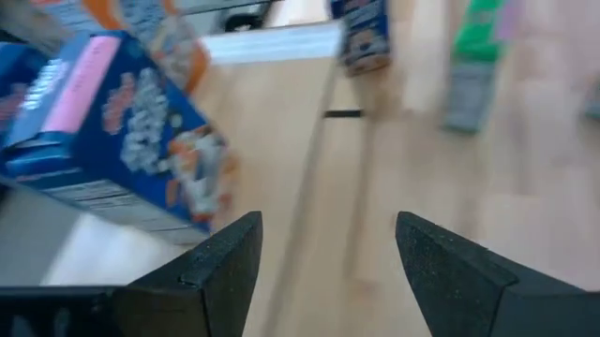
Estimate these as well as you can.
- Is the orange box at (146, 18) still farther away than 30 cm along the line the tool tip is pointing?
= no
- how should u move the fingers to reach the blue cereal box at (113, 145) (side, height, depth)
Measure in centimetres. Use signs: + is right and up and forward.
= [-9.3, +2.1, +3.1]
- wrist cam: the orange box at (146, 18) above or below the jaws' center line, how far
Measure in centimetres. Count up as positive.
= +8.9
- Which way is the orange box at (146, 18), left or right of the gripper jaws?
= left
